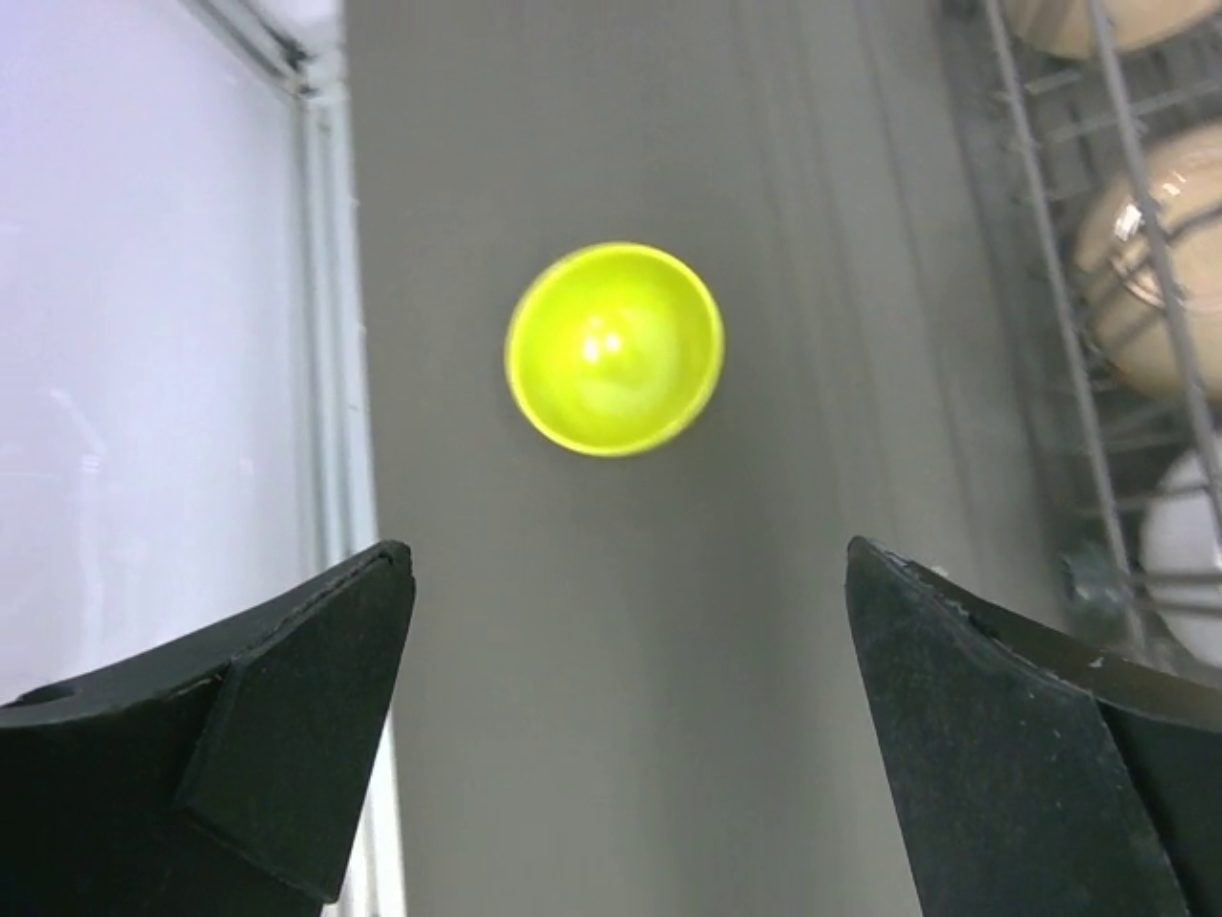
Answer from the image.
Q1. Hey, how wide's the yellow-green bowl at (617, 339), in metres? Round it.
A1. 0.11 metres

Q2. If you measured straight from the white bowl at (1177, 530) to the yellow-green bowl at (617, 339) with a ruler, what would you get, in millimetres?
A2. 268 millimetres

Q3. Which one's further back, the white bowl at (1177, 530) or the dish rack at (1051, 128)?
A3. the dish rack

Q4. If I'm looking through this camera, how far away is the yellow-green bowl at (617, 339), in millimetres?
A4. 414 millimetres

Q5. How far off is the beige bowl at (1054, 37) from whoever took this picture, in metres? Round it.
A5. 0.35 metres

